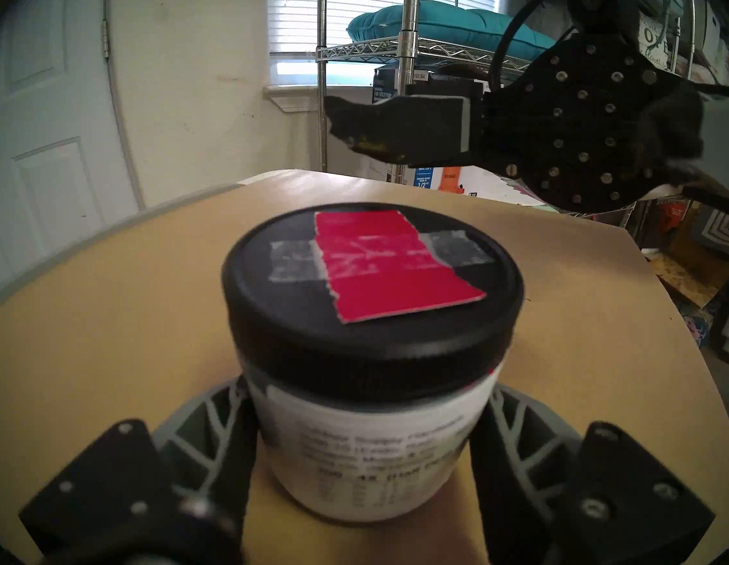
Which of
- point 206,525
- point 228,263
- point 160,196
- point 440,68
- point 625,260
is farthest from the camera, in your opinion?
point 160,196

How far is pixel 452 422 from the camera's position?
68 millimetres

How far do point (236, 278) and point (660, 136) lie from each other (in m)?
0.17

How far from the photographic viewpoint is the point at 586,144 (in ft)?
0.42

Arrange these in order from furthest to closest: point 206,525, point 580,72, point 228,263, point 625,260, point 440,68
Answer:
point 440,68, point 625,260, point 580,72, point 228,263, point 206,525

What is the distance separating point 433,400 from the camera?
6.2 cm

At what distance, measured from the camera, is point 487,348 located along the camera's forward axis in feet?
0.20

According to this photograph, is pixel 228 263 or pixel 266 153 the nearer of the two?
pixel 228 263

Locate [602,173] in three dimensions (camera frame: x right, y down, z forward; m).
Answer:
(0.108, -0.050, 0.128)

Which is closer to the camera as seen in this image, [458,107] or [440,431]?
[440,431]

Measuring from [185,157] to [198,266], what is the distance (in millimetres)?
801

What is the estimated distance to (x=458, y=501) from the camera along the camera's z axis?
9.9cm

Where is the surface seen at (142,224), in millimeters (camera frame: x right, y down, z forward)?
(-206, -55, 273)

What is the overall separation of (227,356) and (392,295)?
0.12 m

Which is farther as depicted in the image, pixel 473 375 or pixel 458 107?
pixel 458 107

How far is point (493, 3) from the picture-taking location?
1010mm

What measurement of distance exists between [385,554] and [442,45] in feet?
2.14

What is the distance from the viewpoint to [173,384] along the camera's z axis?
0.439 ft

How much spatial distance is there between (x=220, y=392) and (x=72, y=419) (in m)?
0.09

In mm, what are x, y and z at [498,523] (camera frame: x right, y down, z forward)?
(32, 58, 66)

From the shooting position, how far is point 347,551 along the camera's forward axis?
0.09m

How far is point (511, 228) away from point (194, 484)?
0.33 meters

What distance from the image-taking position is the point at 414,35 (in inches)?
18.18
